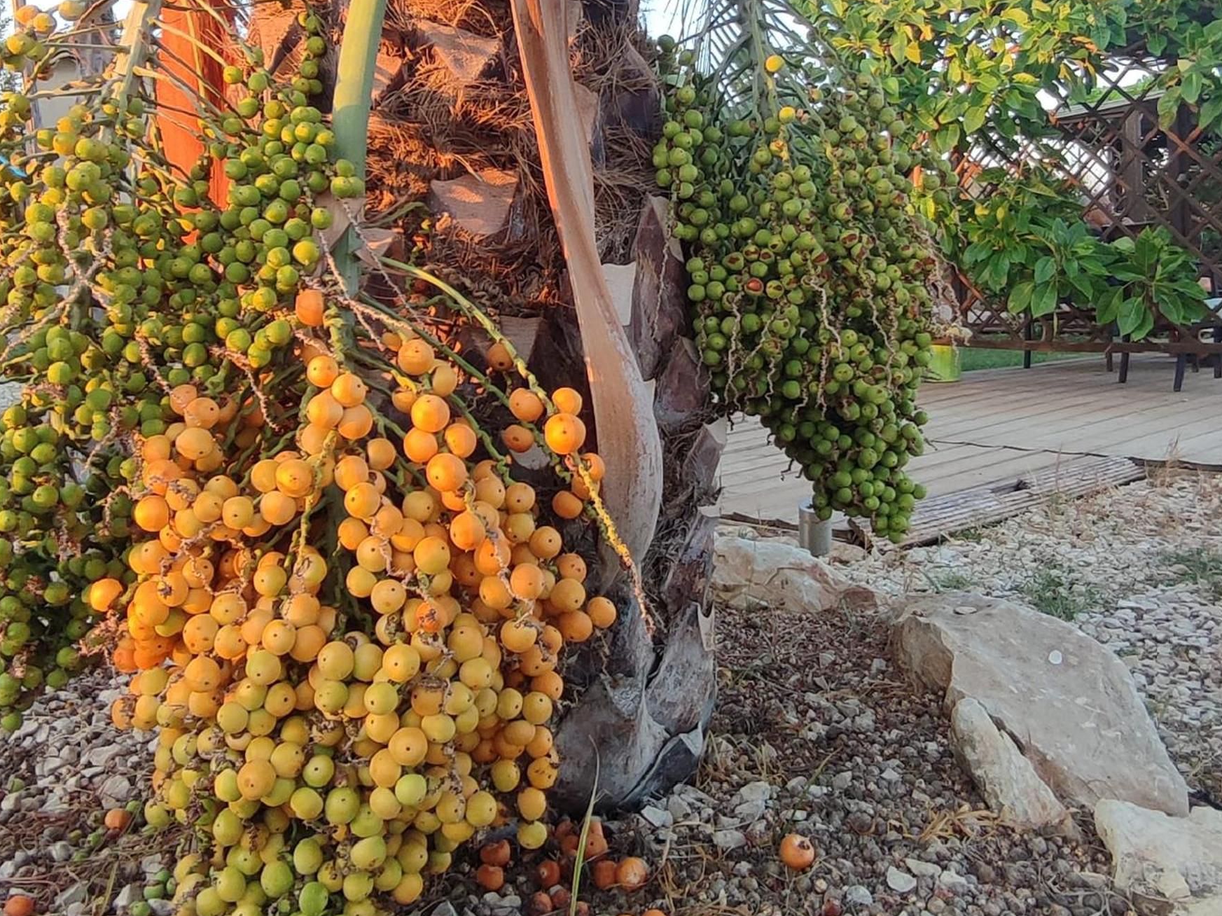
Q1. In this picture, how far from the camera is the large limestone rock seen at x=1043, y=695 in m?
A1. 1.48 m

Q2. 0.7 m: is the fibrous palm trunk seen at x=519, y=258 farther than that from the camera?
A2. yes

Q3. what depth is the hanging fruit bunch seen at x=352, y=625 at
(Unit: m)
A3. 0.99 m

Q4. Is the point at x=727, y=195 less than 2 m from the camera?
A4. yes

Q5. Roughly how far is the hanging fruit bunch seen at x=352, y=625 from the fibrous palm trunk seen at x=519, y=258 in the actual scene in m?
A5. 0.39 m

